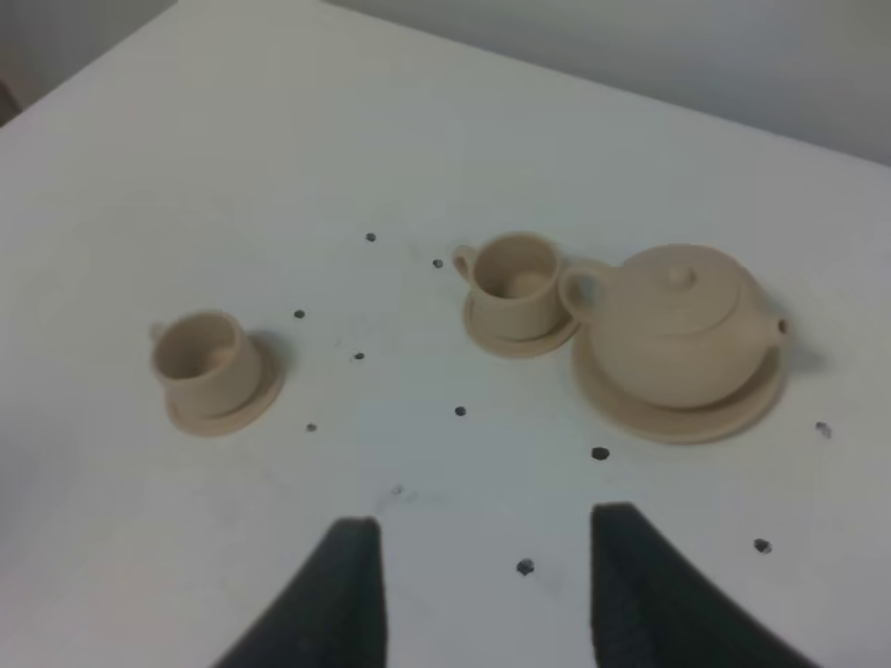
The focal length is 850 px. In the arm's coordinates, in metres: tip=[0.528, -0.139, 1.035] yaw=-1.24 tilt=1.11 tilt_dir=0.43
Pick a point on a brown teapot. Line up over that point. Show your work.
Brown teapot: at (682, 341)
Where the gripper would land: below the picture
Gap right in the picture: about 0.077 m
Gap up in the picture: about 0.200 m
Picture right, in the arm's axes = (cos(yaw), sin(yaw)) = (cos(-1.24), sin(-1.24)) = (0.325, -0.946)
Picture up, in the arm's axes = (-sin(yaw), cos(yaw)) = (0.946, 0.325)
Move = gap right * picture right + gap up * picture up = 0.077 * (0.325, -0.946) + 0.200 * (0.946, 0.325) = (0.214, -0.008) m
New position = tip + move = (0.528, -0.139) + (0.214, -0.008) = (0.742, -0.147) m
Length of the move = sqrt(0.214^2 + (-0.008)^2) = 0.214 m
Lined up already (within 0.02 m)? 0.214 >= 0.02, so no
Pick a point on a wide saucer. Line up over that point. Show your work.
Wide saucer: at (668, 422)
Where the gripper would land: below the picture
Gap right in the picture: about 0.071 m
Gap up in the picture: about 0.190 m
Picture right, in the arm's axes = (cos(yaw), sin(yaw)) = (cos(-1.24), sin(-1.24)) = (0.325, -0.946)
Picture up, in the arm's axes = (-sin(yaw), cos(yaw)) = (0.946, 0.325)
Move = gap right * picture right + gap up * picture up = 0.071 * (0.325, -0.946) + 0.190 * (0.946, 0.325) = (0.203, -0.005) m
New position = tip + move = (0.528, -0.139) + (0.203, -0.005) = (0.731, -0.144) m
Length of the move = sqrt(0.203^2 + (-0.005)^2) = 0.203 m
Lined up already (within 0.02 m)? 0.203 >= 0.02, so no
